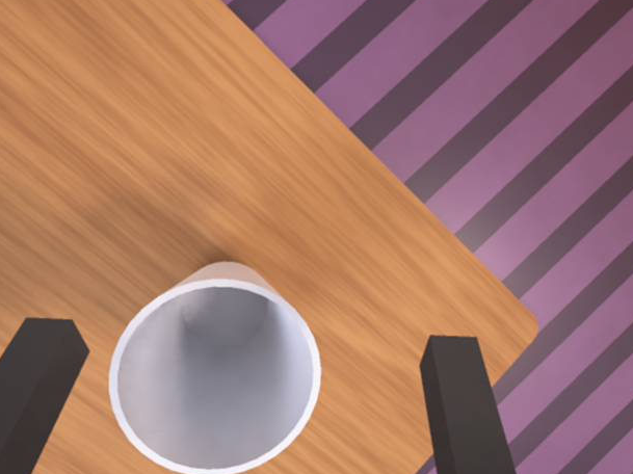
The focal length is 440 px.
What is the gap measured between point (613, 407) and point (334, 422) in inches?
8.95

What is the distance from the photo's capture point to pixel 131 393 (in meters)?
0.183

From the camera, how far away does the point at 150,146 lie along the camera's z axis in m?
0.262

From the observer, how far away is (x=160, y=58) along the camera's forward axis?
10.13 inches

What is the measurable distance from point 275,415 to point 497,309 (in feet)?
0.623

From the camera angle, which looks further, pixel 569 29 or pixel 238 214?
pixel 569 29

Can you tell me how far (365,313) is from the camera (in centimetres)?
29.9

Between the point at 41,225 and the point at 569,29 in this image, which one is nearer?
the point at 41,225

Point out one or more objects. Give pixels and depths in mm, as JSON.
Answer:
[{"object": "cup", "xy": [215, 373], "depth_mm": 251}]

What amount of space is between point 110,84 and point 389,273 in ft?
0.685

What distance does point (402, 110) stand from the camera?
11.37 inches

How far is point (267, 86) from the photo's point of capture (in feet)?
0.885

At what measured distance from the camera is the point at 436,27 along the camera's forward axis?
28.6cm

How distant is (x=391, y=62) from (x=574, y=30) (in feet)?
0.439

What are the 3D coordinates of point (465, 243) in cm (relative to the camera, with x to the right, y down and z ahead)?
(10.5, 0.5, 30.9)

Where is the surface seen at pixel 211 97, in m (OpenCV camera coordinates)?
(-0.063, -0.085, 0.265)

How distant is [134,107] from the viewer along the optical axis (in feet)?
0.847
